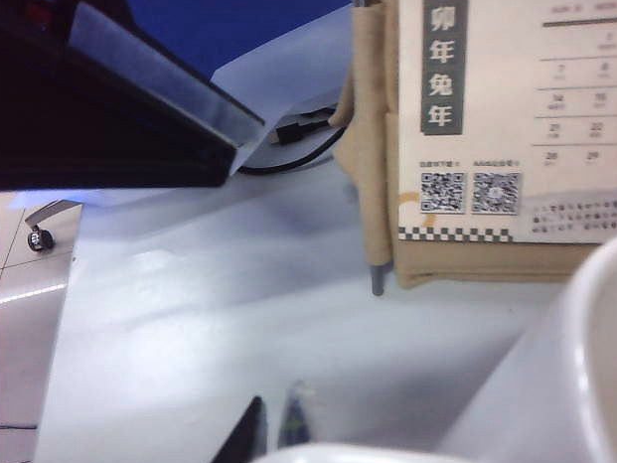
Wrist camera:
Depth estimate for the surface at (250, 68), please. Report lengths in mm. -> 339 mm
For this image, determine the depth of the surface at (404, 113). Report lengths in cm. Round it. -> 18 cm
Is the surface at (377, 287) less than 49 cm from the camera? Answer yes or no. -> yes
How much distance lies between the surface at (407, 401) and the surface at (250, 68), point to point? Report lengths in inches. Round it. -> 10 in
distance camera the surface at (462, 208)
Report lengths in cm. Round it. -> 19 cm
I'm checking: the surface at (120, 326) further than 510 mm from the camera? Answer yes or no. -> no
